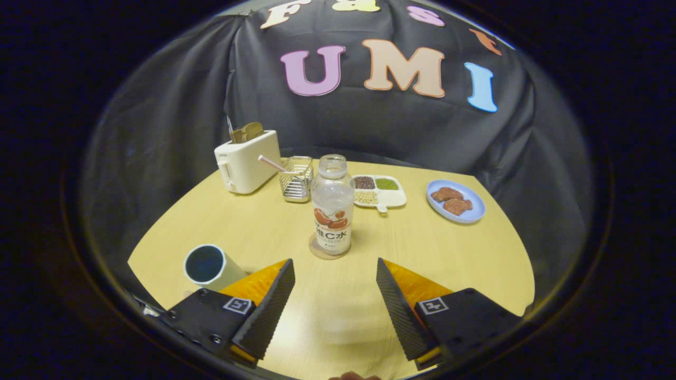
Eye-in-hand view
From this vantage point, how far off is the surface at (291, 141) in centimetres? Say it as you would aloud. Seventy-eight centimetres
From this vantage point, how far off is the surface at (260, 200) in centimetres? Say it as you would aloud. Forty-four centimetres
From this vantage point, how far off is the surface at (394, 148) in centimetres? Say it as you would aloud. Sixty-eight centimetres
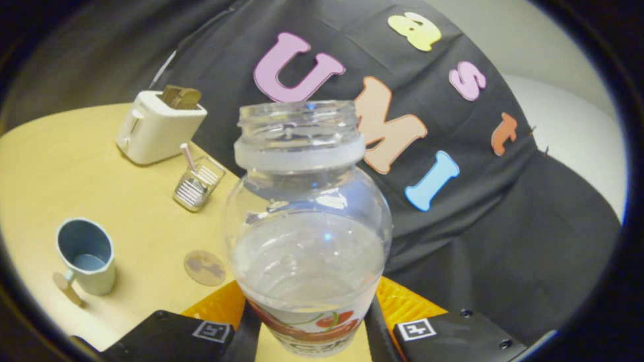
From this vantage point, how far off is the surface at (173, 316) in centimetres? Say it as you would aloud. Six centimetres
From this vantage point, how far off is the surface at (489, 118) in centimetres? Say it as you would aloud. Seventy-four centimetres
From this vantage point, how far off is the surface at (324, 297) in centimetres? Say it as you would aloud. Seven centimetres
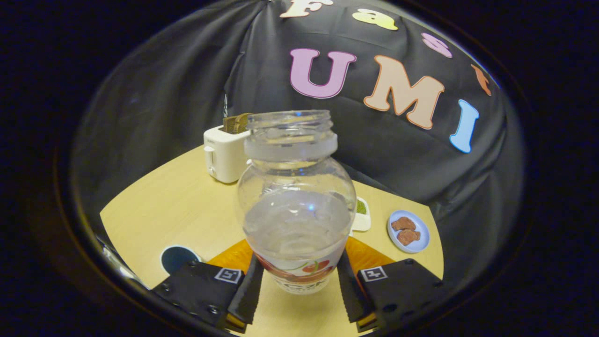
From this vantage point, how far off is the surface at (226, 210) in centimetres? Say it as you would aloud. Thirty-five centimetres
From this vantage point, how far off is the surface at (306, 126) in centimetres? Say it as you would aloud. Six centimetres
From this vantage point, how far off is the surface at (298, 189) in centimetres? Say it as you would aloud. Seven centimetres
